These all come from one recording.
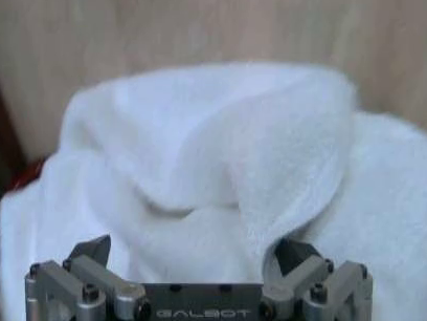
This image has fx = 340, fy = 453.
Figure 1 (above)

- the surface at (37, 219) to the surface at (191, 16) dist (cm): 19.0
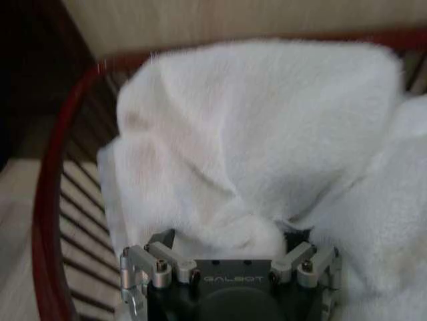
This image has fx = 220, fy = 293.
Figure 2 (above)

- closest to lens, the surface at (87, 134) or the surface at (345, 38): surface at (345, 38)
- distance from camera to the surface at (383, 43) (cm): 18.9
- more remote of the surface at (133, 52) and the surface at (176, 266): surface at (133, 52)
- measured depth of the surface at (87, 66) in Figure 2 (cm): 26.9
